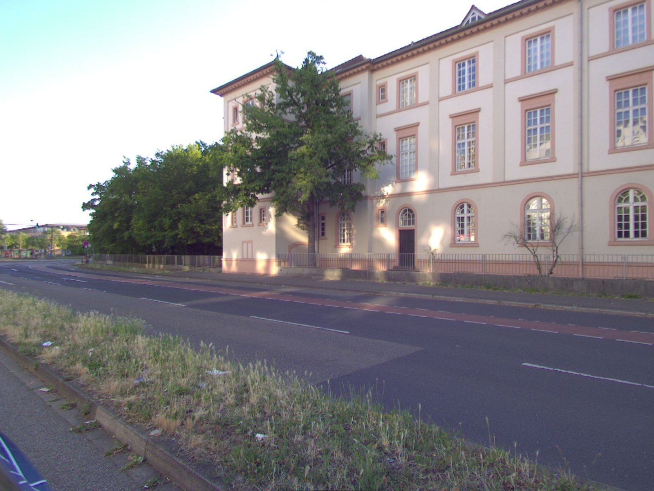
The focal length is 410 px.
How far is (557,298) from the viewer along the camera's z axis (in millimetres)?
13234

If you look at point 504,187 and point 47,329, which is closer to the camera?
point 47,329

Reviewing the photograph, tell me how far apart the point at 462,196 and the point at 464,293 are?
300 inches

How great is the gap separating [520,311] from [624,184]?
9.69 m

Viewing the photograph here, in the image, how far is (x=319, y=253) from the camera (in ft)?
91.5

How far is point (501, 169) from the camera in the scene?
20.1 meters

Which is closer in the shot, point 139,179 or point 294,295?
point 294,295

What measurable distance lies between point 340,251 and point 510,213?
421 inches

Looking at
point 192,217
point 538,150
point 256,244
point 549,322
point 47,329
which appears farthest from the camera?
point 192,217

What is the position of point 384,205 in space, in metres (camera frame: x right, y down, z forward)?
(3.48, -2.36, 24.73)

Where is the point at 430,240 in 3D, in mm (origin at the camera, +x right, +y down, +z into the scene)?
(5739, -257, 22654)

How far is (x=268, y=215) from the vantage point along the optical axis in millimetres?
25711

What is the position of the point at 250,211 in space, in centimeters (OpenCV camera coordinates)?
(-509, -221, 2720)

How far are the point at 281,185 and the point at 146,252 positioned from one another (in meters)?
33.9

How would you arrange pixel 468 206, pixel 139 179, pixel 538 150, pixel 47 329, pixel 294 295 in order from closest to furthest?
1. pixel 47 329
2. pixel 294 295
3. pixel 538 150
4. pixel 468 206
5. pixel 139 179

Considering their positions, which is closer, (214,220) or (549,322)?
(549,322)

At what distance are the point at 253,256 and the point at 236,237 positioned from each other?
2.39m

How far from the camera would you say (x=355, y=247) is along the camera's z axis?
25722 millimetres

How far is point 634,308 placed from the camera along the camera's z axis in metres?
11.3

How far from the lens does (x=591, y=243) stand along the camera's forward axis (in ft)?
57.2

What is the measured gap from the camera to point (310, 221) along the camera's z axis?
80.9 feet

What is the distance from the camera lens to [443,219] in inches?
870

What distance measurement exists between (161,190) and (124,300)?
23927 millimetres
